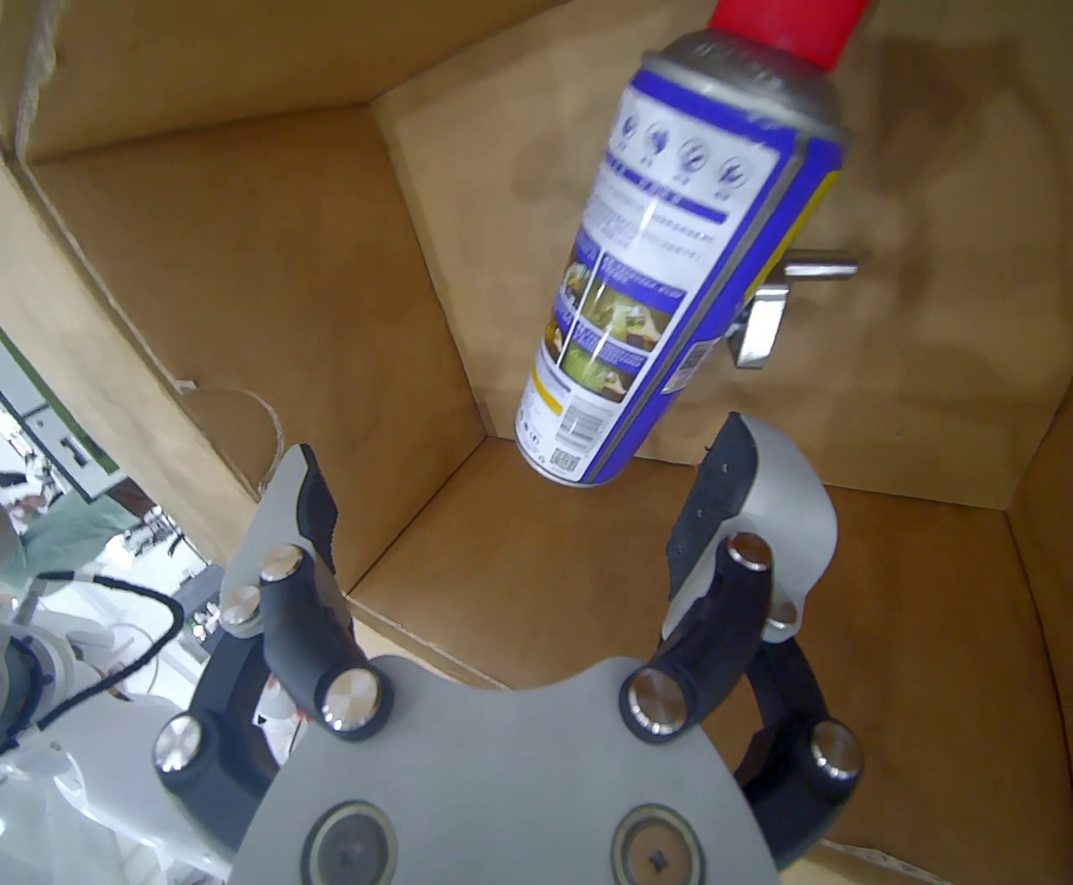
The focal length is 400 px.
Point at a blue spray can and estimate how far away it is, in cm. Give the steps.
Pixel: (671, 276)
Endpoints: (587, 200), (777, 263)
Span in the image = √((777 − 587)² + (263 − 200)²) = 200 px
Actual span ≈ 6.0 cm
Depth = focal length × actual span ÷ span in the image = 400 × 6.0 ÷ 200 = 12.0 cm
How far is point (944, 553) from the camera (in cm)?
15.4
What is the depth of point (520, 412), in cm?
20.1
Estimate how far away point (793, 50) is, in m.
0.085
